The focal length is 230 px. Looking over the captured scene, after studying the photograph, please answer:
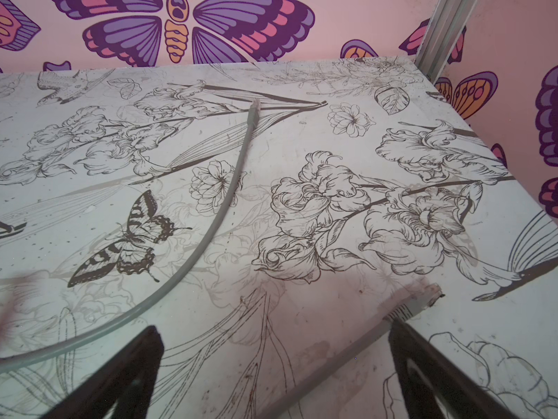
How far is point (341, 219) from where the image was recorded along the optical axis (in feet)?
0.680

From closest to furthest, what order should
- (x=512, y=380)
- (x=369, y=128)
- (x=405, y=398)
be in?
(x=405, y=398) → (x=512, y=380) → (x=369, y=128)

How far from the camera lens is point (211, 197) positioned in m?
0.220

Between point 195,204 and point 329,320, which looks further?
point 195,204

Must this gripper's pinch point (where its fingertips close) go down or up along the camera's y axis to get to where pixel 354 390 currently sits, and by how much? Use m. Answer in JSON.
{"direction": "down", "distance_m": 0.051}

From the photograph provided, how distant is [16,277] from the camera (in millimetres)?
176

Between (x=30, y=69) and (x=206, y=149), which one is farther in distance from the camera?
(x=30, y=69)

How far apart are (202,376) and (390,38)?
0.477m

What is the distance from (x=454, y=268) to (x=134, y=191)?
11.04 inches

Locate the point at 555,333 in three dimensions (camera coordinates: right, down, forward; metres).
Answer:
(0.181, 0.076, 0.159)

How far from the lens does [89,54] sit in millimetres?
355

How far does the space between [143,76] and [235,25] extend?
0.509 ft

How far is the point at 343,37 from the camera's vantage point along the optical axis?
0.368 metres

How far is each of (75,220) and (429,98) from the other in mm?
423

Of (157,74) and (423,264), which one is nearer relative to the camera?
(423,264)

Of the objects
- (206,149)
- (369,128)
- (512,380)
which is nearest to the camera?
(512,380)

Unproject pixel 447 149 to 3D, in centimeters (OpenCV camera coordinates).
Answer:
(18.3, -6.1, 25.8)

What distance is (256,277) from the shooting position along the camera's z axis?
17.8cm

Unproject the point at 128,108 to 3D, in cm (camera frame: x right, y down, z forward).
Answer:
(-19.5, -12.2, 29.9)

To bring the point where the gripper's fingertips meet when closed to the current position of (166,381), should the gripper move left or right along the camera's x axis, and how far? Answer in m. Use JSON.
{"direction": "left", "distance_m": 0.065}

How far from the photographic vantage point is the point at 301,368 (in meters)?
0.146

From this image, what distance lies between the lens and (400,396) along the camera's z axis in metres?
0.140

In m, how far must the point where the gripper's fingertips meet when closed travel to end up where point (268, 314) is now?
0.071

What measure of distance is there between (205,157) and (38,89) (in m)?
0.293

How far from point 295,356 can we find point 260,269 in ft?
0.192

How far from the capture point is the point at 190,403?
13.7 cm

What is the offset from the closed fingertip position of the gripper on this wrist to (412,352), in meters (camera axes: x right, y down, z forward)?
(0.049, -0.002, -0.012)
